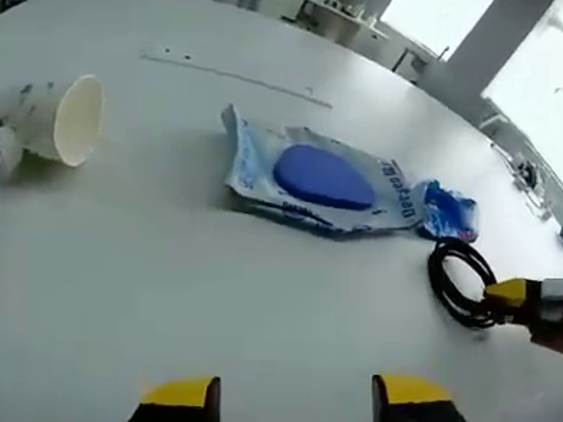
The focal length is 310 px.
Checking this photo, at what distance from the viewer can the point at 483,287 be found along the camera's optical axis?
0.313m

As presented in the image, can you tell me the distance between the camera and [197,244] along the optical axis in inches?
7.68

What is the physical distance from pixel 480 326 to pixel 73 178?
1.298ft

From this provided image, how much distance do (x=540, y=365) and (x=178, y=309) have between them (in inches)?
18.48

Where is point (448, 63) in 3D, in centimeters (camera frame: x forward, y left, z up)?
(247.3, -165.2, 155.1)

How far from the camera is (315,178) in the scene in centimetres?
27.7

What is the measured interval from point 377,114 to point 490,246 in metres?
0.315

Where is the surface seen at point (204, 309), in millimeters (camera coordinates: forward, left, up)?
(167, 46, -57)

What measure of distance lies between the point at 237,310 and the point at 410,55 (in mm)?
3234

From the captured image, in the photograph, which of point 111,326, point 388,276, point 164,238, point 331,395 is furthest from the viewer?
point 388,276

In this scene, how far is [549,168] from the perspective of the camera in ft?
5.127

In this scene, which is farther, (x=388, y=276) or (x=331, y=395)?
(x=388, y=276)

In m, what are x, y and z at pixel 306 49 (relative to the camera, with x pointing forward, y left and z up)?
(0.675, -0.057, 0.404)

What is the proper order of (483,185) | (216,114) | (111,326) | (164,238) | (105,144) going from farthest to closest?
(483,185)
(216,114)
(105,144)
(164,238)
(111,326)

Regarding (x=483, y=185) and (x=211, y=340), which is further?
(x=483, y=185)

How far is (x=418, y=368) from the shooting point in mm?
195

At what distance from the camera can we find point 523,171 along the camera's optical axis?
49.51 inches

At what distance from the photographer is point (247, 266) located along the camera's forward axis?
20.0 cm

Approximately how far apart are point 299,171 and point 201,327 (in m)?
0.165

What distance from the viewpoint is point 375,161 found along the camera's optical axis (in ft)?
1.133

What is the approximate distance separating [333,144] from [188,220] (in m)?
0.195

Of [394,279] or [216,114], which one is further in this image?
[216,114]

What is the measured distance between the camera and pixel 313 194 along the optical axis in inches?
10.32
